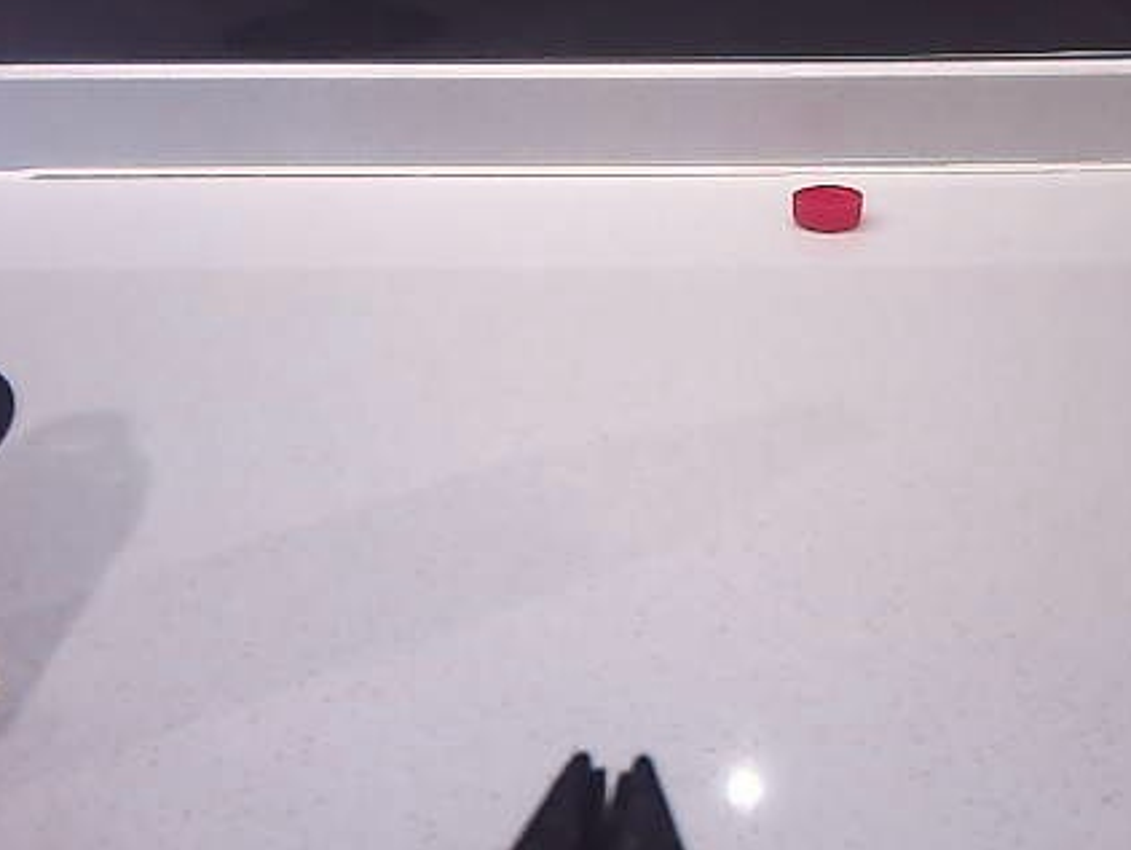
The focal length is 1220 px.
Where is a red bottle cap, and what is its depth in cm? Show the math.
Pixel: (826, 210)
Edge pixels: (794, 209), (861, 209)
Span in pixels = 861 - 794 = 67 px
Actual span ≈ 3.2 cm
Depth = focal length * actual span / span in pixels = 1220 * 3.2 / 67 = 58.3 cm
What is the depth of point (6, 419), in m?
0.404
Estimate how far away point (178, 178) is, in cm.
64.0
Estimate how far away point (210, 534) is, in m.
0.343
